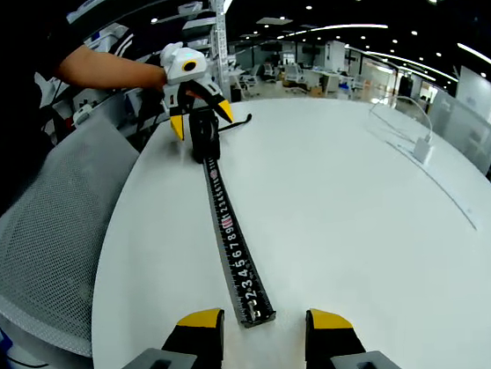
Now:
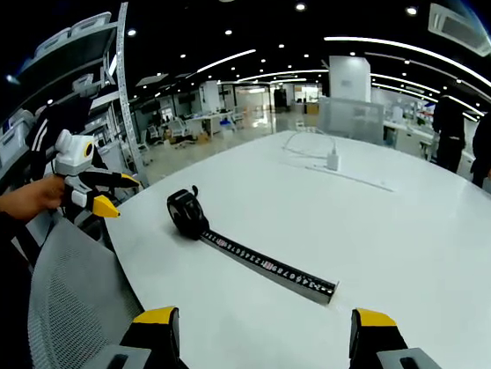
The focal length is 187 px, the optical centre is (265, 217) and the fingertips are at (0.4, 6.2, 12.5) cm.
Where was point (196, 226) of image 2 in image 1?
[206, 148]
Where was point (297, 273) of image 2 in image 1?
[245, 255]
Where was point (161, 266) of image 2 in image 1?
[154, 176]
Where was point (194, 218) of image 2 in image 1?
[202, 139]
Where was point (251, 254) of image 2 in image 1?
[224, 199]
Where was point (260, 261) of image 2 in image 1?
[224, 211]
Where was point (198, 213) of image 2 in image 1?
[209, 133]
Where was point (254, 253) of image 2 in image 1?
[227, 200]
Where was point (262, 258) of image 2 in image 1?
[229, 210]
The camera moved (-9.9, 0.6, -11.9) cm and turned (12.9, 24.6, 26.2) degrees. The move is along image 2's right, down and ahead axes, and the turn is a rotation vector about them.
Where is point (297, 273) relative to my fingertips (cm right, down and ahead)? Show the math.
Same point in image 1: (245, 255)
Lens distortion: small
Corrected for the turn = (245, 255) rotated by (-12.9, -24.6, -26.2) degrees = (187, 337)
Shift in x = 187 − 297 = -110 px
Pixels from centre = 187 − 265 = -78 px
Depth = (focal length × move right − pixels from centre × move ahead) / shift = (187 × (-9.9) − (-78) × (-11.9)) / (-110) = (-1851.3 − 928.2) / (-110) = -2779.5 / (-110) = 25.3 cm
Right of the camera ≈ 4.5 cm
Down from the camera ≈ 8.0 cm
Offset = (right, down, depth) − fingertips = (4.5, 8.0, 25.3) − (0.4, 6.2, 12.5) = (4.1, 1.8, 12.8) cm
If I closed now, would that point be between the fingertips? no
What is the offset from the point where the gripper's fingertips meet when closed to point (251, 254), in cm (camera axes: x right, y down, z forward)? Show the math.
Same point in image 1: (224, 199)
Lens distortion: small
Corrected for the turn = (224, 199) rotated by (-12.9, -24.6, -26.2) degrees = (131, 288)
Shift in x = 131 − 251 = -120 px
Pixels from centre = 131 − 265 = -134 px
Depth = (focal length × move right − pixels from centre × move ahead) / shift = (187 × (-9.9) − (-134) × (-11.9)) / (-120) = (-1851.3 − 1594.6) / (-120) = -3445.9 / (-120) = 28.7 cm
Right of the camera ≈ -2.3 cm
Down from the camera ≈ 5.8 cm
Offset = (right, down, depth) − fingertips = (-2.3, 5.8, 28.7) − (0.4, 6.2, 12.5) = (-2.7, -0.4, 16.2) cm
If I closed now, would that point be between the fingertips? no
